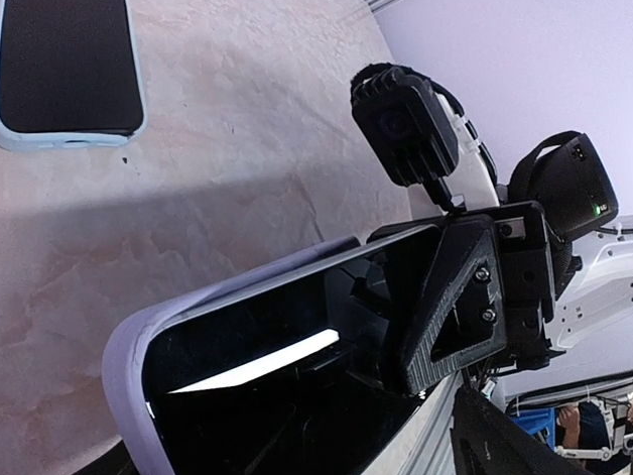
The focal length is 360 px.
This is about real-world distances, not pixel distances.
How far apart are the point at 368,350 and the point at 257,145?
0.167m

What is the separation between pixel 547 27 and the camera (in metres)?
0.552

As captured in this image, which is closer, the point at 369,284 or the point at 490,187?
the point at 369,284

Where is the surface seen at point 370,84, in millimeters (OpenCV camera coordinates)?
(24, -67, 146)

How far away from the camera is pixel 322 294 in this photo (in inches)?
3.72

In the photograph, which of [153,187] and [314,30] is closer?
[153,187]

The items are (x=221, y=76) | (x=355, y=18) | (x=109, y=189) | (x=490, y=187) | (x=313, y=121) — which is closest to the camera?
(x=109, y=189)

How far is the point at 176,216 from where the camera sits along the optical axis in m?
0.164

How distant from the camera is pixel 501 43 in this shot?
617mm

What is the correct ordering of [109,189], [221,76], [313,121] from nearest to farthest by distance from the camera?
[109,189]
[221,76]
[313,121]

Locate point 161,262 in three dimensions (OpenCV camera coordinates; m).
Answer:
(-0.070, 0.011, 0.151)

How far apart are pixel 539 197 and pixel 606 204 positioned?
46 millimetres

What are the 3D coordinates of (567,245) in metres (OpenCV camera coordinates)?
(0.174, 0.006, 0.204)

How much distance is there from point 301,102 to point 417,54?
578 mm

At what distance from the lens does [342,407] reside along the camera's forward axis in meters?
0.092

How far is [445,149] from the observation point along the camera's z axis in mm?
147

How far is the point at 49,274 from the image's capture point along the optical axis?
0.107 metres

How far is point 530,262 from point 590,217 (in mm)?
80

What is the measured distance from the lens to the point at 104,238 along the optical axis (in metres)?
0.130

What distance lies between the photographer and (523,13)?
0.573 meters

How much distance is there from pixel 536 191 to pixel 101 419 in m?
0.259

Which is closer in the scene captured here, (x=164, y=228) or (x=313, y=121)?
(x=164, y=228)

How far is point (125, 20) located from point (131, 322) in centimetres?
16.7
